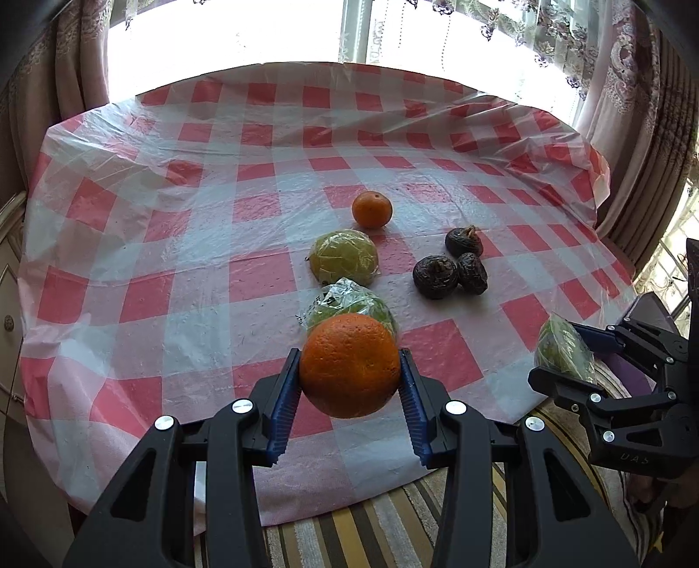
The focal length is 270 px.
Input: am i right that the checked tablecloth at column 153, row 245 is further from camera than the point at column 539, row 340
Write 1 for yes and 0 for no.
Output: 1
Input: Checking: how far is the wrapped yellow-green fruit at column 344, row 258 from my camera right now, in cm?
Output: Depth: 20.9 centimetres.
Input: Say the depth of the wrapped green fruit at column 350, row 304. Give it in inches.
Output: 6.4 inches, roughly.
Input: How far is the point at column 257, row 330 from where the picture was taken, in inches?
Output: Depth: 7.4 inches.
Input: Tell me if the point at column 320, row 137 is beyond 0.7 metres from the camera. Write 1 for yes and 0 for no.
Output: 0
